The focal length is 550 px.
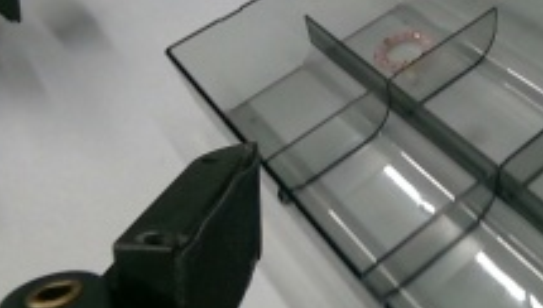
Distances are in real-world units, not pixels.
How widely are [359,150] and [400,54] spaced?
2.29 inches

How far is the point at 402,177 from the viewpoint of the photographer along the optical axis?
0.21 metres

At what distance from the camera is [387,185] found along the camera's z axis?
209 millimetres

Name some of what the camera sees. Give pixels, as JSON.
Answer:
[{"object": "small pinkish ring", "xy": [405, 49]}]

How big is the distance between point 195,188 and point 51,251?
181mm

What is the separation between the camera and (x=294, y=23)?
24.8 cm

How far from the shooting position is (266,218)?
22.0 centimetres

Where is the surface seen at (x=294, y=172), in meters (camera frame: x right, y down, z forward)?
(0.010, 0.007, 0.213)

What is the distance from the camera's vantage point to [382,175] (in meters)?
0.21

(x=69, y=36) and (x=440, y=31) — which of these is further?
(x=69, y=36)

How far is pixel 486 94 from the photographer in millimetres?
221

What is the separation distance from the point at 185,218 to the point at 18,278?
0.631ft

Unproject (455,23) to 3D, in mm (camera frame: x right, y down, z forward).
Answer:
(88, -62, 249)

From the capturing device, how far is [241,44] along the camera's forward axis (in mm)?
241

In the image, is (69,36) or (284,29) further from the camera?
(69,36)

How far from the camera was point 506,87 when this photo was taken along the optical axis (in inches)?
8.63

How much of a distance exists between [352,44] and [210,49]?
0.07 metres

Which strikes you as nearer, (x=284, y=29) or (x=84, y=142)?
(x=284, y=29)
